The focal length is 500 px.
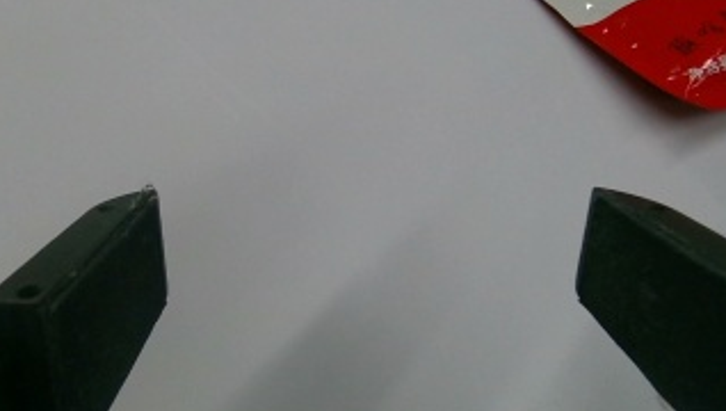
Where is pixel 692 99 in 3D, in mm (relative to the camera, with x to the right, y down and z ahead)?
(119, -39, 188)

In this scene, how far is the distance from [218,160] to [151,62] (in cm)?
7.3

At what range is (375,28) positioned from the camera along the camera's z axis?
0.23m

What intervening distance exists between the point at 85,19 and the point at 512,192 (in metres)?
0.22

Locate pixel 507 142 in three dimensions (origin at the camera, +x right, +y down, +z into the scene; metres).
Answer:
(0.054, -0.024, 0.192)

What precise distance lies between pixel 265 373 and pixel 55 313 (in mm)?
91

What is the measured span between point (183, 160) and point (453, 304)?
0.11 meters

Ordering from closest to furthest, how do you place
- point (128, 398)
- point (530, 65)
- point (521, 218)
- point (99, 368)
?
point (99, 368)
point (128, 398)
point (521, 218)
point (530, 65)

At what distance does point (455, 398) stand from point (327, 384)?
3.5cm

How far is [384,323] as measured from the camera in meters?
0.15

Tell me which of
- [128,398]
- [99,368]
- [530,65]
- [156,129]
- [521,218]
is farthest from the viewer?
[530,65]

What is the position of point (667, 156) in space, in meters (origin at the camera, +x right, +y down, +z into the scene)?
(0.110, -0.018, 0.189)

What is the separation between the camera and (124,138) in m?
0.19

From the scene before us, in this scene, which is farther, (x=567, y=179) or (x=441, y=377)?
(x=567, y=179)

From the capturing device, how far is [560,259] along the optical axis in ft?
0.54

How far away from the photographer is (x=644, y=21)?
0.701 feet

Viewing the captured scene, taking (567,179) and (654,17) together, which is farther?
(654,17)

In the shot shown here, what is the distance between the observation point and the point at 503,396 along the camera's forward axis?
0.14 m

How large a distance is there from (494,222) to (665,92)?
0.10m

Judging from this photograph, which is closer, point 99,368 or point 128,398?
point 99,368

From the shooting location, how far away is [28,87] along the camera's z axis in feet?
0.69

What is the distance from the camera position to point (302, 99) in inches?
8.11

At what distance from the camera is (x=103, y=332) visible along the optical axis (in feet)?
0.23
